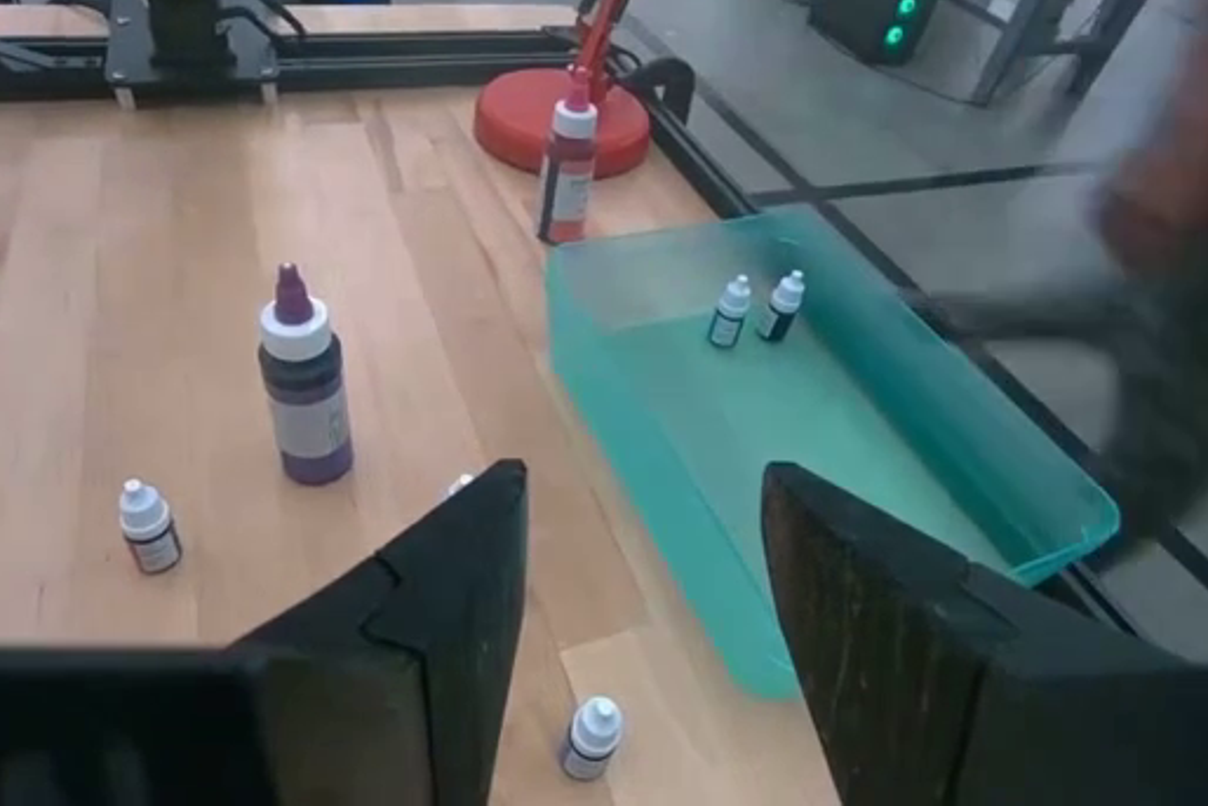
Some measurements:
(1) in the frame, does the translucent teal tray at pixel x=858, y=403 sit left or right of the purple bottle at pixel x=299, y=344?
1: left
2: right
Solution: 2
(2) Measured against the small whitish bottle at pixel x=779, y=313, does the purple bottle at pixel x=299, y=344 sit left or right in the frame?
1: left
2: right
Solution: 1
(3) Is the purple bottle at pixel x=299, y=344 too wide to fit between gripper fingers that open to 1 cm?
1: No
2: Yes
Solution: 2
